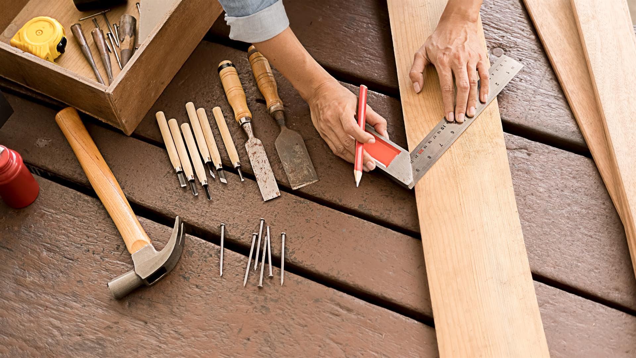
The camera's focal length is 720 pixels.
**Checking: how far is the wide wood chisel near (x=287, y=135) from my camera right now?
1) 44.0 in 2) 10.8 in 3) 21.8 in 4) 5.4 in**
1

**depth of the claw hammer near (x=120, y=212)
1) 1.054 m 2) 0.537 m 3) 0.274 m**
1

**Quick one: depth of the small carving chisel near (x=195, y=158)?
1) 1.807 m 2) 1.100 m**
2

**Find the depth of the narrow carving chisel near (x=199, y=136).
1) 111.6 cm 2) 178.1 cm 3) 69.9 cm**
1

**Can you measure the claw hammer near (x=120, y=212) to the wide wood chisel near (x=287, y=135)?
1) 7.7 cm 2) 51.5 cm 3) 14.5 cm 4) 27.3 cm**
4

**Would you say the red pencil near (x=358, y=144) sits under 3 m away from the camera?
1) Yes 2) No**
1

